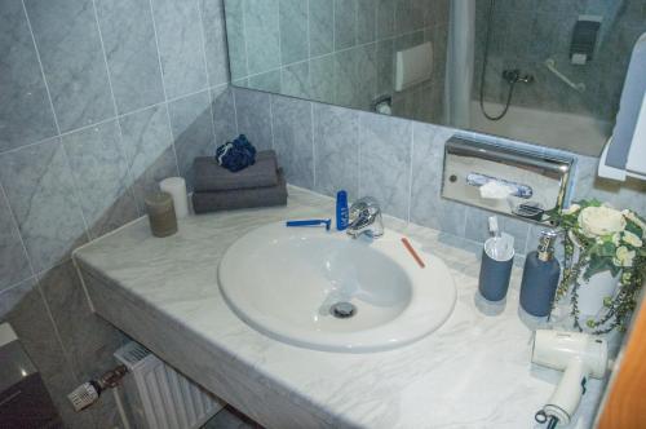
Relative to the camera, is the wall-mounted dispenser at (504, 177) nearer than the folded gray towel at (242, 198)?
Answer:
Yes
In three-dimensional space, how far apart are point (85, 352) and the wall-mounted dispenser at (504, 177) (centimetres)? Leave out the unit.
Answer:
108.3
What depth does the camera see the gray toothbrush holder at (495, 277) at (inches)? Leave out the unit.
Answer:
57.7
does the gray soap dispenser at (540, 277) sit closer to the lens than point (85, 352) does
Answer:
Yes
